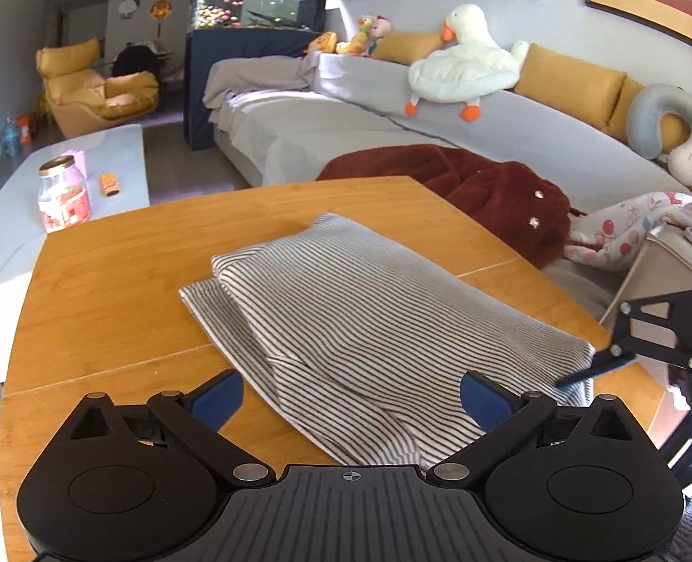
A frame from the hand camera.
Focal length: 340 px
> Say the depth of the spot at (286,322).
Approx. 8.5 in.
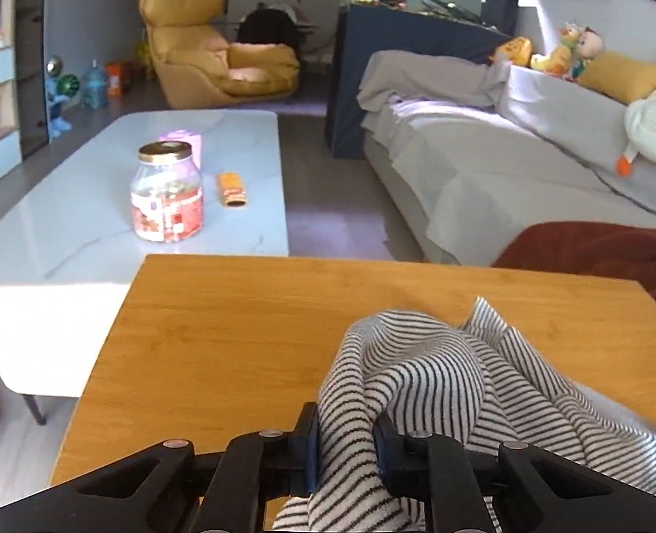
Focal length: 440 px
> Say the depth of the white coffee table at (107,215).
Approx. 28.6 in.
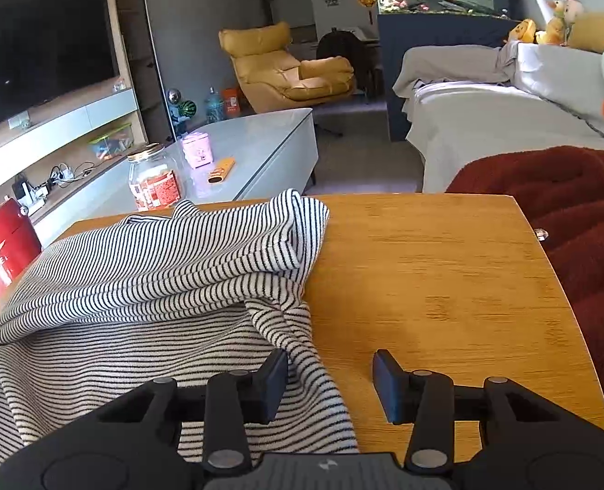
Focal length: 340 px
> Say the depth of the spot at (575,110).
Approx. 36.1 in.
